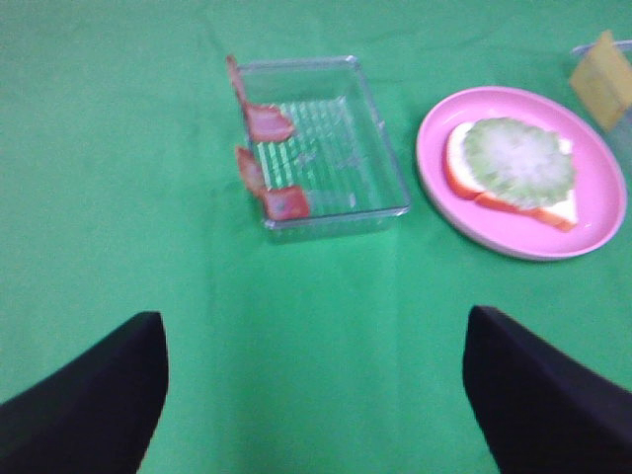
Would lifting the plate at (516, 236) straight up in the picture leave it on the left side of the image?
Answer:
no
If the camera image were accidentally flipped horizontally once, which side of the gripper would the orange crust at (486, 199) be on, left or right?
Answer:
left
